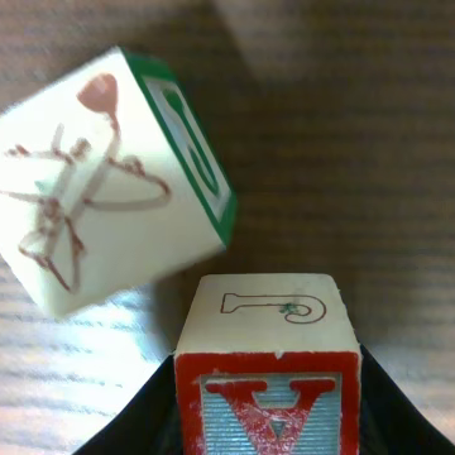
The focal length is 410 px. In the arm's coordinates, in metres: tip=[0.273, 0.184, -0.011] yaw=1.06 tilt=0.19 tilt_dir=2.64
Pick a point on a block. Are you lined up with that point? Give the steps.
Block: at (268, 358)
Where the gripper would land: (262, 376)
Gap right in the image ≈ 0.001 m
Gap up in the image ≈ 0.019 m
Image right, in the arm's axes = (cos(yaw), sin(yaw)) = (cos(1.06), sin(1.06)) = (0.489, 0.872)
Image up, in the arm's axes = (-sin(yaw), cos(yaw)) = (-0.872, 0.489)
Move = gap right · image right + gap up · image up = 0.001 · (0.489, 0.872) + 0.019 · (-0.872, 0.489) = (-0.016, 0.010) m
New position = tip + move = (0.273, 0.184) + (-0.016, 0.010) = (0.257, 0.194) m
Length of the move = √((-0.016)² + 0.010²) = 0.019 m
Lined up (within 0.02 m)? 0.019 < 0.02, so yes
